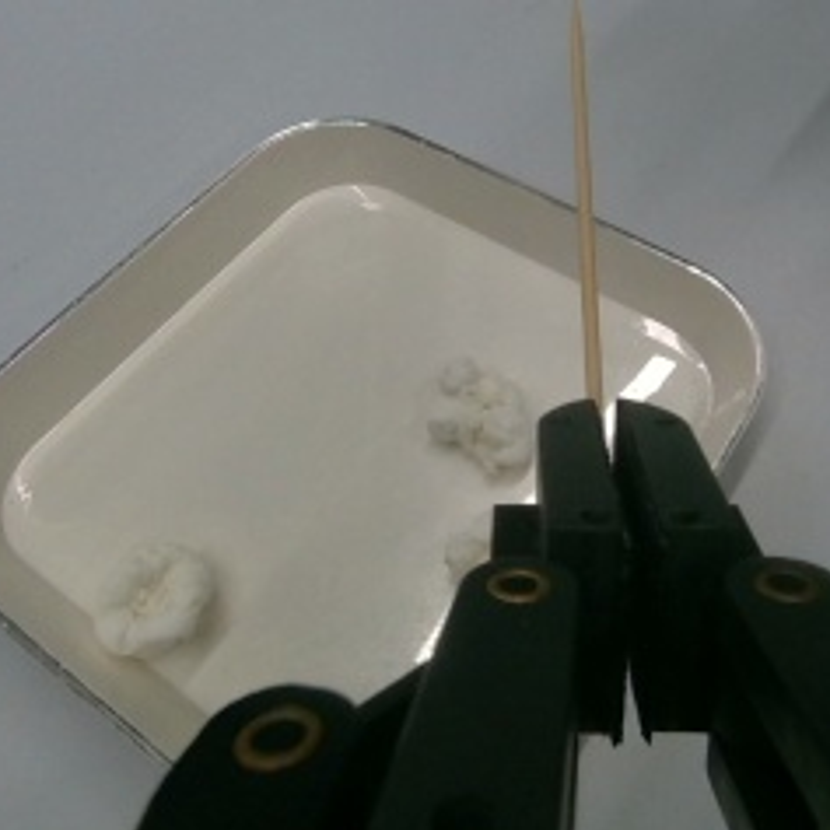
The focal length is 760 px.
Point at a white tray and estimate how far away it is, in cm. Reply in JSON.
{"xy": [201, 418], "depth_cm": 18.6}
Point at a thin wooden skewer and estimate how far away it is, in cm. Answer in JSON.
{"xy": [579, 50], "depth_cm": 24.9}
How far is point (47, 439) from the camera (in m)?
0.184
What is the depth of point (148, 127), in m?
0.242
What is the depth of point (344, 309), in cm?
20.2
